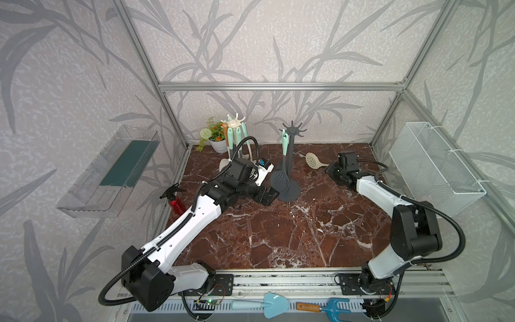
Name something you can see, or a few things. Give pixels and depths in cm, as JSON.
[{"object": "cream skimmer wooden handle", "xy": [225, 125], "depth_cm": 72.7}, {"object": "white pot with flowers", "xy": [216, 138], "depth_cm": 109.7}, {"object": "aluminium base rail", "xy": [295, 283], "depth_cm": 76.4}, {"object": "blue garden fork wooden handle", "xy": [332, 302], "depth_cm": 69.9}, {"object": "red spray bottle", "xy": [170, 194], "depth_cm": 83.4}, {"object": "cream utensil rack", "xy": [235, 123], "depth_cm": 74.3}]
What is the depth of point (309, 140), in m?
1.259
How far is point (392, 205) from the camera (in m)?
0.512
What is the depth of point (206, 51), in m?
0.858
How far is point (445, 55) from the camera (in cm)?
76.1
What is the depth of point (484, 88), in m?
0.630
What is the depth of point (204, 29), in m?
0.795
